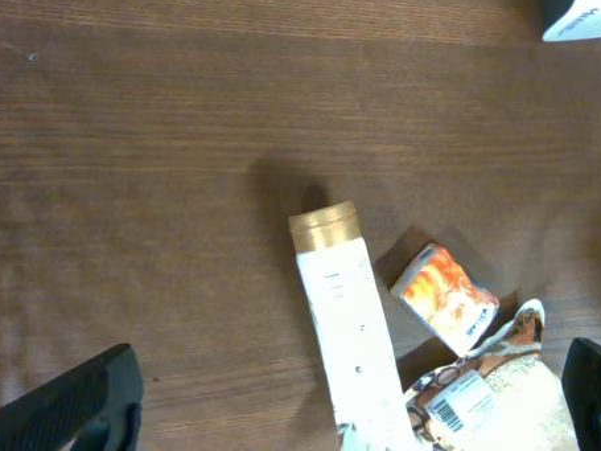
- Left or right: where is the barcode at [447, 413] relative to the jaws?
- right
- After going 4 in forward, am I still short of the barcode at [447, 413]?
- yep
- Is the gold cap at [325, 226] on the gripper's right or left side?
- left
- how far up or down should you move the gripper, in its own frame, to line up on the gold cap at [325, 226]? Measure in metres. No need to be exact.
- down 0.06 m
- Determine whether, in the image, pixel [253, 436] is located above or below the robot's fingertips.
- below
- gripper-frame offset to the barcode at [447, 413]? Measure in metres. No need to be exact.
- right 0.07 m / down 0.20 m / forward 0.15 m
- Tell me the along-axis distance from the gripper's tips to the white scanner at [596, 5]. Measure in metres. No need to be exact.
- about 0.28 m
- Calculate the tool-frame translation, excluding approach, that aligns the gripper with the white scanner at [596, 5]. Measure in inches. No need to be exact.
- right 7 in / up 3 in
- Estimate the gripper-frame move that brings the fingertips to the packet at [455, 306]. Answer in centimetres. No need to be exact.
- right 8 cm / down 13 cm / forward 19 cm
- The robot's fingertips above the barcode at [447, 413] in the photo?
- yep
